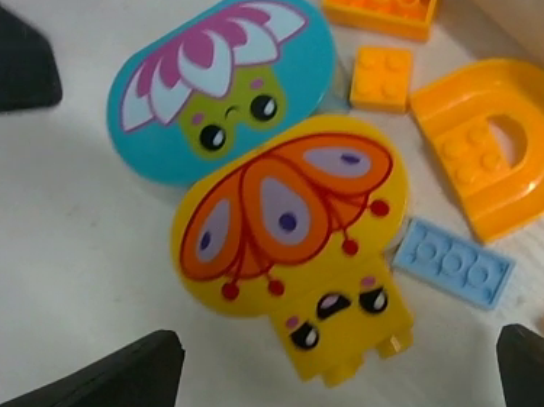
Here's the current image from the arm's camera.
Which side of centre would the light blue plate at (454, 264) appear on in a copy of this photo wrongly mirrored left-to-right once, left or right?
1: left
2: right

1

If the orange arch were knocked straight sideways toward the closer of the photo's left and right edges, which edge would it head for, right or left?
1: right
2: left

1

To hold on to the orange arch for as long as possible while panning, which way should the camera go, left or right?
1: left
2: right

2

